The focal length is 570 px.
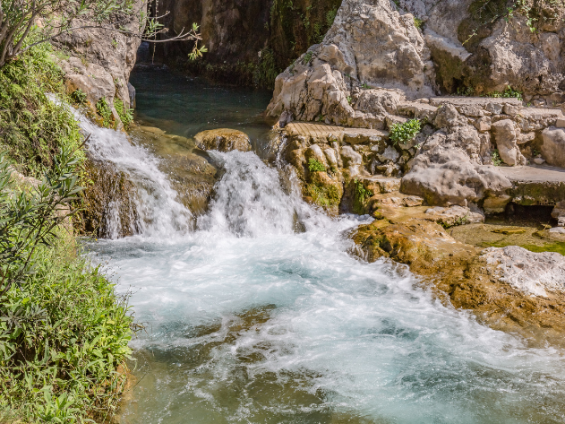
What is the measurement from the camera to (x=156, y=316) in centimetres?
644

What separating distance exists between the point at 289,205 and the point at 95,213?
3.22 metres

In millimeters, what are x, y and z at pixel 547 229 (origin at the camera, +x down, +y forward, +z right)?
(274, 8845, 4045)

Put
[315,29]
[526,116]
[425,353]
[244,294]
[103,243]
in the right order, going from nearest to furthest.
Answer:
[425,353] → [244,294] → [103,243] → [526,116] → [315,29]

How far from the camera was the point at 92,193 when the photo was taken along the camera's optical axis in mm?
8843

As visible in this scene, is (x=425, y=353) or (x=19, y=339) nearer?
(x=19, y=339)

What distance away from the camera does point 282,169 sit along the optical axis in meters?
10.3

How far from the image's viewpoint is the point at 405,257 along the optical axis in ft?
25.7

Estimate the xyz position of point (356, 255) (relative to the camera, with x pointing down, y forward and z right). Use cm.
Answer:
(63, 837, 108)

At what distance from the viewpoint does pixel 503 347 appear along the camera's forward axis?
19.6 feet

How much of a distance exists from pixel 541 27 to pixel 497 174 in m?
3.65

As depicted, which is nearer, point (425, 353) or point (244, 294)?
point (425, 353)

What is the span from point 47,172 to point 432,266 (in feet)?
17.0

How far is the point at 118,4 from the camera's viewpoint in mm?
8206

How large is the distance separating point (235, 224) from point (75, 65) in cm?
448

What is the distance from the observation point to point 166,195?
9.34 m

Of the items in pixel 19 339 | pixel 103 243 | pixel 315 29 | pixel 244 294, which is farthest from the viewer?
pixel 315 29

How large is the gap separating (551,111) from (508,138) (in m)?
1.21

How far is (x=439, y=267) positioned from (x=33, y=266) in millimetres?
5060

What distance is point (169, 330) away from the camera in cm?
615

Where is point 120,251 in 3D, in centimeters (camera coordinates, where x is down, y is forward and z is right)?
(58, 830, -239)

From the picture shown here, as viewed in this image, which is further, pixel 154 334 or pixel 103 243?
pixel 103 243

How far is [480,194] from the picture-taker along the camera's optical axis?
972 centimetres
